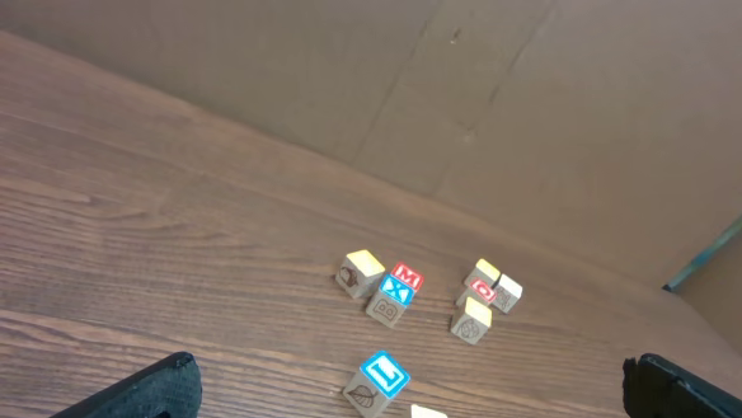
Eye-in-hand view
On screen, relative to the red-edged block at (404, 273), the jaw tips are lower.
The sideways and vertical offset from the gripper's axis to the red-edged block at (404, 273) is 3 millimetres to the left and 144 millimetres down.
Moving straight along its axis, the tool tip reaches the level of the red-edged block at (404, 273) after 273 millimetres.
